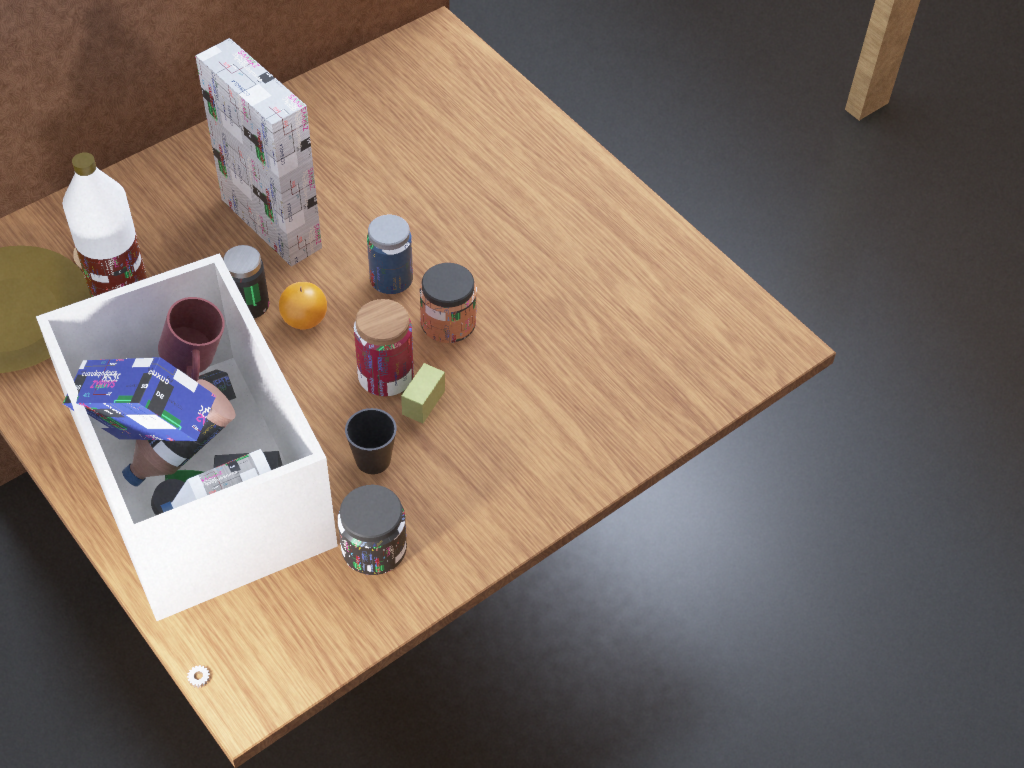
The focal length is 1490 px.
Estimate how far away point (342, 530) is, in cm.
197.6
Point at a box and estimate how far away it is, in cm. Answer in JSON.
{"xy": [261, 150], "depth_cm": 218.9}
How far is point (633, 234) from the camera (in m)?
2.417
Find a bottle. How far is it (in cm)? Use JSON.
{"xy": [102, 228], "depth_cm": 210.0}
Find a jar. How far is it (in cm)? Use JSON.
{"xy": [448, 302], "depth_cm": 219.4}
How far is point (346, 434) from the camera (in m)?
2.074
